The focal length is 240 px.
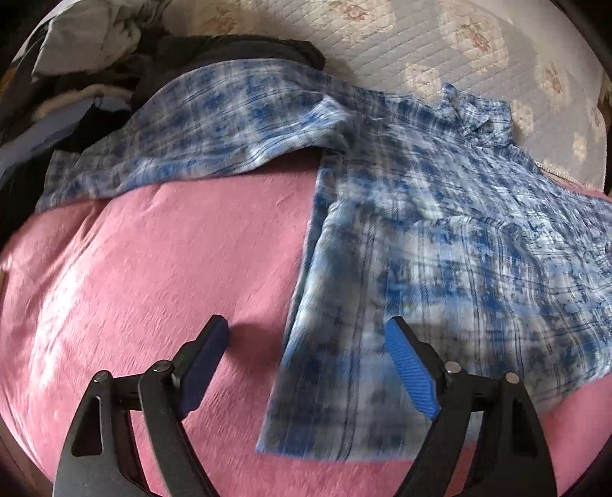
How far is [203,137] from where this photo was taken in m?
0.245

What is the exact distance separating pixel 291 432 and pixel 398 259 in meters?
0.127

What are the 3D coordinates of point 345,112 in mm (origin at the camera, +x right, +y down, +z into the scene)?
(46, -155, 223)

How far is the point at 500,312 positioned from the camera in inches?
4.99

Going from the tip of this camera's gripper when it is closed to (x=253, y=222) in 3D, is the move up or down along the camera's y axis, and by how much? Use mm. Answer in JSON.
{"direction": "up", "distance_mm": 58}

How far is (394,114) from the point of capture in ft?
1.136

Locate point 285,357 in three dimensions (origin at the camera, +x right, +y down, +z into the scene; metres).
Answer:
(-0.009, 0.050, 0.106)

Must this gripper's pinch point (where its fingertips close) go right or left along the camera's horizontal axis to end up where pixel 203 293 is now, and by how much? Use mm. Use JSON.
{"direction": "left", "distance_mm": 60}

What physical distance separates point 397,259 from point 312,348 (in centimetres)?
8.8

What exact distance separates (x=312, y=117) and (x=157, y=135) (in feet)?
0.681

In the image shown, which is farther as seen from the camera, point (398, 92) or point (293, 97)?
point (398, 92)

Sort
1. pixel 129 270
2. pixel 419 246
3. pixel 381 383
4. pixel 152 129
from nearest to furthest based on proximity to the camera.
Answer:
1. pixel 381 383
2. pixel 129 270
3. pixel 419 246
4. pixel 152 129

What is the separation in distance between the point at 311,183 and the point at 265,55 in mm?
292

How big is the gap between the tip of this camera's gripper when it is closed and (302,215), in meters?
0.077

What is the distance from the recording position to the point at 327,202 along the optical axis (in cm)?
18.3

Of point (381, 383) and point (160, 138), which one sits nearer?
point (381, 383)

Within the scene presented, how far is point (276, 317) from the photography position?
125 mm

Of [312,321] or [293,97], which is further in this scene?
[293,97]

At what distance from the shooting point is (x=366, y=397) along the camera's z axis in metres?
0.094

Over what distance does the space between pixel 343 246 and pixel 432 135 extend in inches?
12.77

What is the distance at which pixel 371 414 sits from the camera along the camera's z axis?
8.8 centimetres

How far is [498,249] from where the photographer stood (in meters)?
0.164

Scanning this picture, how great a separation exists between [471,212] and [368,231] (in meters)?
0.138

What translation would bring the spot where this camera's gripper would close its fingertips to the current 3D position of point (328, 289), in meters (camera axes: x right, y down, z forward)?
(0.014, -0.015, 0.001)

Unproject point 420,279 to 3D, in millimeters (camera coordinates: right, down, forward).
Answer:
(79, 17, 146)

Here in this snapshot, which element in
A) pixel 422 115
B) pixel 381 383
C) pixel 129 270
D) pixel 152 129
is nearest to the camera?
pixel 381 383

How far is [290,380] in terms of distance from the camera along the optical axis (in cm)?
10.0
